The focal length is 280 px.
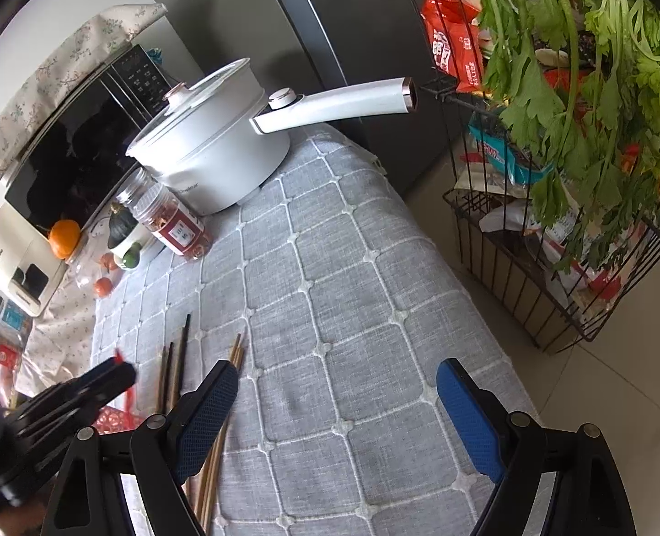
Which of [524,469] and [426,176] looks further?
[426,176]

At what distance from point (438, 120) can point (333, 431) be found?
0.744 meters

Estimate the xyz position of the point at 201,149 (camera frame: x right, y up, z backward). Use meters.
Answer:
(-0.165, 0.154, -0.312)

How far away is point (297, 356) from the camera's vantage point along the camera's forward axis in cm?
23.8

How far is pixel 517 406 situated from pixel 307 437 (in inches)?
6.35

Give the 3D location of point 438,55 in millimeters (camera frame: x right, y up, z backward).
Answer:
(107, 220, -211)

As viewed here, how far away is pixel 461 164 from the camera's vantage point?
1.156 ft

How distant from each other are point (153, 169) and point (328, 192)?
24.8 centimetres

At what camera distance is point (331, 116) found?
0.295 metres

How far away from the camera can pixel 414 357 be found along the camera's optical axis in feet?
0.648

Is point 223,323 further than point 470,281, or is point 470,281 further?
point 470,281

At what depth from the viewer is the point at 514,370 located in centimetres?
16.6

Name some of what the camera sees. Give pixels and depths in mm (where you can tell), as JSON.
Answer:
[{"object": "black wire rack", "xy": [565, 239]}, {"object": "cloth", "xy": [336, 308], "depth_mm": 249}]

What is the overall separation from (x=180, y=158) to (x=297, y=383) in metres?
0.307

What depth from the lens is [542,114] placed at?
0.266ft

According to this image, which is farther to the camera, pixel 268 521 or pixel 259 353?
pixel 259 353

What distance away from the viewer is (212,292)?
1.073 feet

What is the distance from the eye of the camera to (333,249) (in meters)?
0.288
